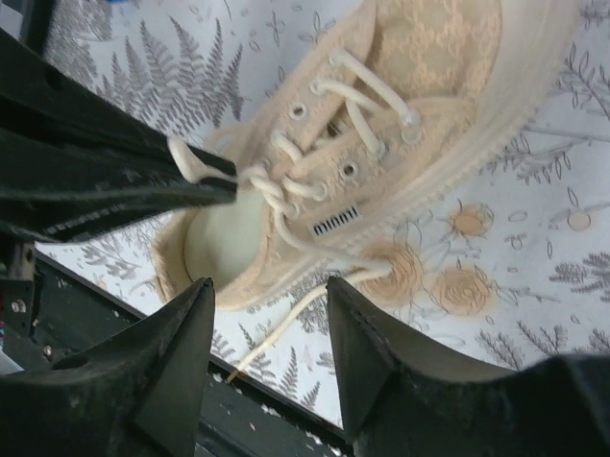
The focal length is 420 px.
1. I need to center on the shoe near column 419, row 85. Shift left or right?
right
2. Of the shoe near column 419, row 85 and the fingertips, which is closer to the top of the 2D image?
the shoe near column 419, row 85
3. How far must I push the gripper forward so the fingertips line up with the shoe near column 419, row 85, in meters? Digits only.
0.099
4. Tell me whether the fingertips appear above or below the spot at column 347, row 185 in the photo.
below
